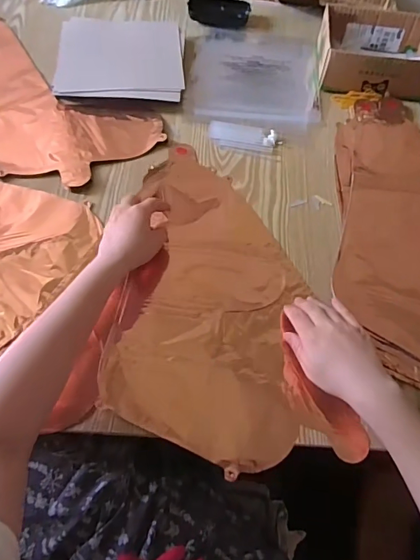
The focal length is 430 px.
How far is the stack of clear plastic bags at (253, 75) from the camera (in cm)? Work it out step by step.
Opposite edges: (187, 78), (319, 87)
Physical size ≈ 22.2 cm
Size in pixels = √((319 - 187)² + (87 - 78)²) = 132 px
Depth = focal length × physical size / size in pixels = 430 × 22.2 / 132 = 72.3 cm
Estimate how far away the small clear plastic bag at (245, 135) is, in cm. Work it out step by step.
Opposite edges: (208, 131), (282, 143)
Physical size ≈ 11.2 cm
Size in pixels = √((282 - 208)² + (143 - 131)²) = 75 px
Depth = focal length × physical size / size in pixels = 430 × 11.2 / 75 = 64.2 cm
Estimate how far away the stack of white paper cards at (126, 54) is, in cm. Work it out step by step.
Opposite edges: (57, 57), (183, 63)
Physical size ≈ 20.0 cm
Size in pixels = √((183 - 57)² + (63 - 57)²) = 126 px
Depth = focal length × physical size / size in pixels = 430 × 20.0 / 126 = 68.3 cm
